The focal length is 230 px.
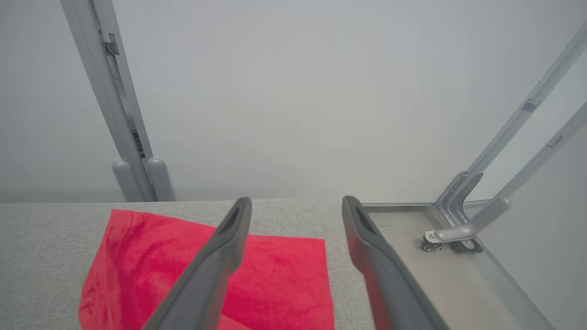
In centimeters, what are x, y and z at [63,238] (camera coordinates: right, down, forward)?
(-23.8, 5.8, 22.7)

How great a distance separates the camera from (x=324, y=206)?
34.0cm

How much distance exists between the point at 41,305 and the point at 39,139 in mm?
393

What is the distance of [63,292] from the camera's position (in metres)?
0.187

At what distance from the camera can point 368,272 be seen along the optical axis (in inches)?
2.92

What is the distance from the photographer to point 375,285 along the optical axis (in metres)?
0.068

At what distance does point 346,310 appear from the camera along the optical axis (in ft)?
0.723

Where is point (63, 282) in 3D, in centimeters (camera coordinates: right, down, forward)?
(-20.5, 9.0, 19.4)

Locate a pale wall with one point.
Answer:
(298, 91)

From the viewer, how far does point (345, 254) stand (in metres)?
0.273

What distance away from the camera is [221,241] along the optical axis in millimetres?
78

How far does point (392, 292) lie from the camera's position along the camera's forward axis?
0.062 metres

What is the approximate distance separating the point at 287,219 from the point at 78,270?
219 millimetres

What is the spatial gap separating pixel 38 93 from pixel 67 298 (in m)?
0.401
